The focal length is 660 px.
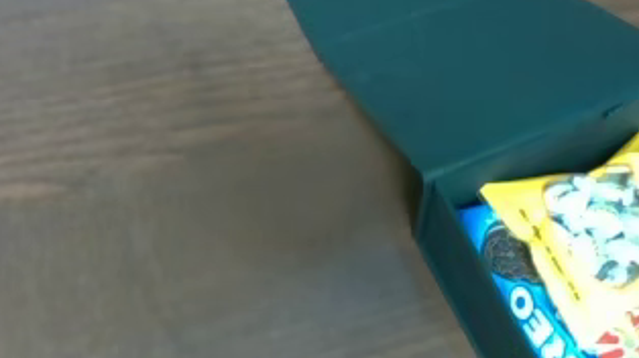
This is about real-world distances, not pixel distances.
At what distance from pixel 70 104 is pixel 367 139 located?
7.81 inches

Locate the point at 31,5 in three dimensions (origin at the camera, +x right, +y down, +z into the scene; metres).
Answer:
(-0.200, -0.123, 0.522)

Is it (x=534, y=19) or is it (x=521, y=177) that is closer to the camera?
(x=521, y=177)

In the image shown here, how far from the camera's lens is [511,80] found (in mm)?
411

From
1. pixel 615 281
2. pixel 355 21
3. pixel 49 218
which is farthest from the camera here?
pixel 355 21

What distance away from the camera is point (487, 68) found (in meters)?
0.43

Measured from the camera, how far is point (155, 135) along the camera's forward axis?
468 millimetres

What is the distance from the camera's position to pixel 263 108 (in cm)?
47.4

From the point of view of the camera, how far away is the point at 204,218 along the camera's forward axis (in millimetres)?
438

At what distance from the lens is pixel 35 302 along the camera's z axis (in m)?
0.42

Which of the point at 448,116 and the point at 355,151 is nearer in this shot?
the point at 448,116

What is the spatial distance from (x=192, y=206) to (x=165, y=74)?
0.10m

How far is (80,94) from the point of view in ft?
1.59

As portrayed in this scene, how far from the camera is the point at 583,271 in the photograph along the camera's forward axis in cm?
34.5

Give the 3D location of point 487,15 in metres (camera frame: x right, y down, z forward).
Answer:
(0.126, -0.123, 0.486)

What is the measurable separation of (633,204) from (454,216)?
0.405ft

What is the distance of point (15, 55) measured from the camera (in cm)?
50.1

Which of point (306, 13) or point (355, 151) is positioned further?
point (306, 13)

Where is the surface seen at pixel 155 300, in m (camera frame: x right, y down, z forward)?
(-0.095, 0.072, 0.415)

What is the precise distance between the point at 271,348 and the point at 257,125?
15.4cm

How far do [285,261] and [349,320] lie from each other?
2.15 inches

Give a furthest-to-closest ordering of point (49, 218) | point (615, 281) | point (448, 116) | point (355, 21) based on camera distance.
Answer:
point (355, 21) → point (49, 218) → point (448, 116) → point (615, 281)
